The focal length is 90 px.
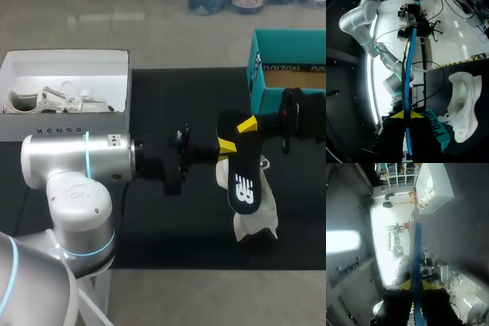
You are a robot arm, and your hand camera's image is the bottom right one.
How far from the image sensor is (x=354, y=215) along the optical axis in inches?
142.70

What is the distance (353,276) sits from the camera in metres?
2.595

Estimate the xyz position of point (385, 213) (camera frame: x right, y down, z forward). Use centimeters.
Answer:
(-125.0, -174.3, 476.8)

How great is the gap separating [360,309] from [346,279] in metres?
1.754

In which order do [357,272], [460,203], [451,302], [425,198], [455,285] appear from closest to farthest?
[460,203] < [425,198] < [455,285] < [451,302] < [357,272]

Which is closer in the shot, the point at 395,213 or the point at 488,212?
the point at 488,212

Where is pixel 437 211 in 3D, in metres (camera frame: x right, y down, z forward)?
(0.206, -0.235, 0.583)

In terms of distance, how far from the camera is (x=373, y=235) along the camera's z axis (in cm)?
487.9

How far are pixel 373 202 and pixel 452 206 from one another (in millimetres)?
5430

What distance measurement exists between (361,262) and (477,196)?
175.33 inches

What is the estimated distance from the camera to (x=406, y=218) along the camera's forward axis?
4751mm

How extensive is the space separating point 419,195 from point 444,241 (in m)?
0.412

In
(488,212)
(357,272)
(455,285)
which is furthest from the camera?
(357,272)

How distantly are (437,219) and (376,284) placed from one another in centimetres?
547.0

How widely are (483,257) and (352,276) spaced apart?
332.8 centimetres

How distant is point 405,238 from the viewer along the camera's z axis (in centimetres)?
459.8

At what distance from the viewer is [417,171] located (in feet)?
7.770

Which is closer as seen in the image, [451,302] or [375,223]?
[451,302]

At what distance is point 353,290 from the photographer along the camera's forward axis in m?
2.660

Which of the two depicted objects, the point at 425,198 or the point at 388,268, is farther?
the point at 388,268

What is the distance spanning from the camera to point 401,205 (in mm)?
4697

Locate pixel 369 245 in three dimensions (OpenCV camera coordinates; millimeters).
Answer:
(-2217, 36, 4924)

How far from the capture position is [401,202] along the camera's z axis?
4678 millimetres
